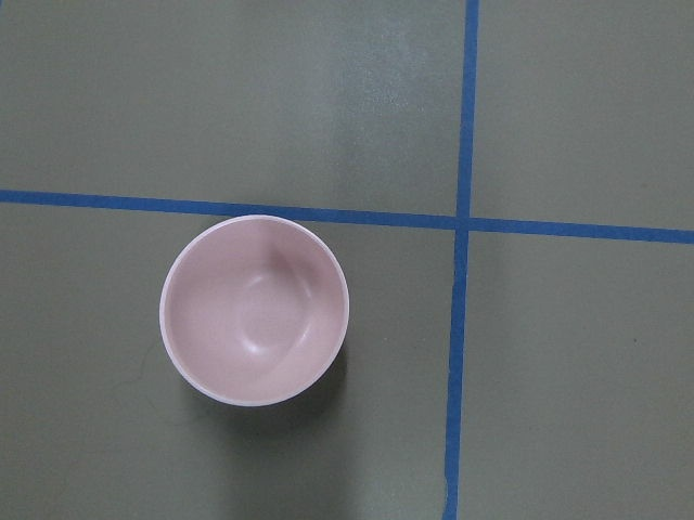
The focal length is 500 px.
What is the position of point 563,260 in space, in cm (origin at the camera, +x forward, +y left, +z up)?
(37.6, -16.2, -0.2)

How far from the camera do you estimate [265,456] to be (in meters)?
0.365

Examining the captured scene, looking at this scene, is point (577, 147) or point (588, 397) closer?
point (588, 397)

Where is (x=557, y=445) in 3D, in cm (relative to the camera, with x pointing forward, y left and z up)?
(35.7, -15.0, -13.4)

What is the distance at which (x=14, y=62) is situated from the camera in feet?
1.371

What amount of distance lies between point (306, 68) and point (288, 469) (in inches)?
12.26

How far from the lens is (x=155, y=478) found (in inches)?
14.36

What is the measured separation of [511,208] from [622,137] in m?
0.105

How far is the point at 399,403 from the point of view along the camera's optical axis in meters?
0.366

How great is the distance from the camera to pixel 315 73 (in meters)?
0.407

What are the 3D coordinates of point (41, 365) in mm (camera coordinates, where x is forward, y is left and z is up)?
(380, 233, -82)

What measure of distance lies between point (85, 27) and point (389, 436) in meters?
0.414

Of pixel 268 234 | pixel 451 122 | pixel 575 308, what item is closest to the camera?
pixel 268 234

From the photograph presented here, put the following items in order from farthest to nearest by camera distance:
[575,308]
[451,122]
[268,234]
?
[451,122], [575,308], [268,234]

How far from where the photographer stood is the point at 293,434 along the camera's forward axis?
0.367 m

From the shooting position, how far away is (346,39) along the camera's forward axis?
410 mm

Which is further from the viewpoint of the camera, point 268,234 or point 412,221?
point 412,221

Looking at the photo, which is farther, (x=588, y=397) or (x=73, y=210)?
(x=73, y=210)

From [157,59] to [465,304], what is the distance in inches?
12.57

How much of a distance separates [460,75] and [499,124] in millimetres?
51

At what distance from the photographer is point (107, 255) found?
0.391m

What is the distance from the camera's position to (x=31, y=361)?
0.381 m
